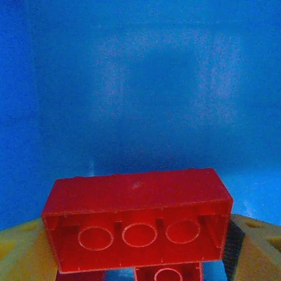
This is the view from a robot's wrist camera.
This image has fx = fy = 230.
Q1. How much extra depth does the spot at (149,79) have over the red lego at (137,200)?
Options: 1.6 centimeters | 0.9 centimeters | 2.7 centimeters | 4.5 centimeters
A1. 2.7 centimeters

Q2. Q: distance between the spot at (174,162) and the red lego at (137,200)?
Options: 7.6 centimeters | 13.1 centimeters | 2.6 centimeters | 4.4 centimeters
A2. 4.4 centimeters

Q3. How far from the camera would you say the spot at (89,41) is?
Options: 5.8 centimeters | 18.8 centimeters | 33.9 centimeters | 10.4 centimeters
A3. 10.4 centimeters

Q4. The spot at (101,214) or the spot at (194,132), which one's closer?
Options: the spot at (101,214) | the spot at (194,132)
A4. the spot at (101,214)

Q5. Which of the two, the spot at (174,162) or the spot at (61,190), is further from the camera?
Options: the spot at (174,162) | the spot at (61,190)
A5. the spot at (174,162)

Q6. Distance of the spot at (129,31) from the lens?
Options: 7.2 centimeters | 10.2 centimeters
A6. 10.2 centimeters

Q7. Based on this photo, what's the distance between the spot at (129,31) and the spot at (149,79) (centimeters)?
A7. 2.3 centimeters.

Q8. Measure the straight-line distance from the spot at (89,41) to the spot at (194,132).
Options: 66.8 centimeters | 30.7 centimeters | 14.1 centimeters | 6.5 centimeters
A8. 6.5 centimeters

